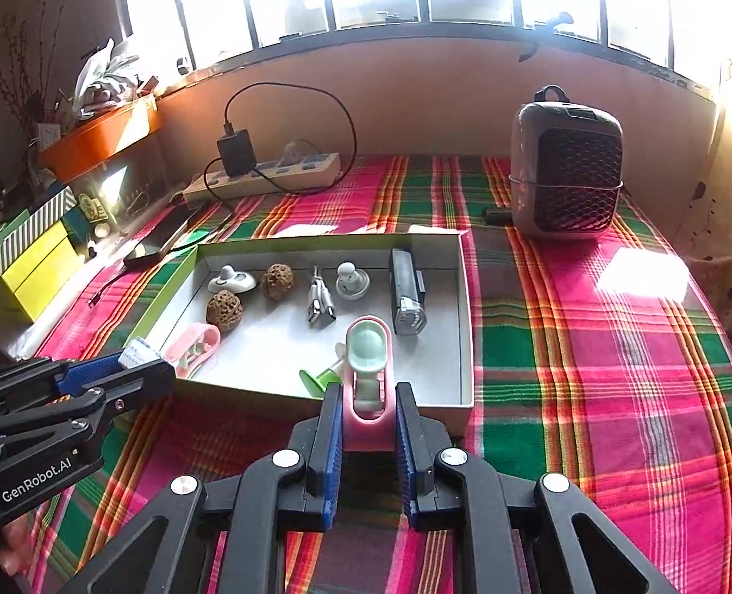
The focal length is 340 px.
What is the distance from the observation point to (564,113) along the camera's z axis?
0.21 meters

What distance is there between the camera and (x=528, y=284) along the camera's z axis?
25.1 cm

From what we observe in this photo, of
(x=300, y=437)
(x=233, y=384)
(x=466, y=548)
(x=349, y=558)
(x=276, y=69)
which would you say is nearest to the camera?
(x=466, y=548)

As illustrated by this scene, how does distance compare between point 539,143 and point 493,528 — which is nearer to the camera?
point 493,528

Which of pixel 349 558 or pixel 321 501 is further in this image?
pixel 349 558

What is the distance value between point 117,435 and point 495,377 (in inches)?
10.81

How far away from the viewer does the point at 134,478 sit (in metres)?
0.16

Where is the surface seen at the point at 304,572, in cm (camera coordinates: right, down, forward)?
(-3.0, 13.5, 12.1)

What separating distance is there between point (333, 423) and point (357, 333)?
1.50 inches

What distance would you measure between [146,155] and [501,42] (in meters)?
0.64

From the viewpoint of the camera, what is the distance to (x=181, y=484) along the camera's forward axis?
6.3 centimetres

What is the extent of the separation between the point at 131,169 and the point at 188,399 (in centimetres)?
52.7

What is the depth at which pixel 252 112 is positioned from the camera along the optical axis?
0.50 meters

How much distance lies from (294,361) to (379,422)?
12.9cm

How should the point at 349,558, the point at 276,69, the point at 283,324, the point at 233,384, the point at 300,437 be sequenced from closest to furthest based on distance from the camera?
1. the point at 300,437
2. the point at 349,558
3. the point at 233,384
4. the point at 283,324
5. the point at 276,69

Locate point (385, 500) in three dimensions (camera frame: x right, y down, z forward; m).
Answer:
(0.010, 0.103, 0.147)

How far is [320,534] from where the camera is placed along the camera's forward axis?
0.447ft

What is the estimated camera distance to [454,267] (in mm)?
267

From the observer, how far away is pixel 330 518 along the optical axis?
64mm

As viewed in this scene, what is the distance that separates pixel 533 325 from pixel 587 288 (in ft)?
0.25

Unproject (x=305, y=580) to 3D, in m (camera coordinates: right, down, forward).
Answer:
(-0.030, 0.138, 0.118)

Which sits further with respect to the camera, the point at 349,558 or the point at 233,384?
the point at 233,384

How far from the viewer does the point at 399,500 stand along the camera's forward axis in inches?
5.77
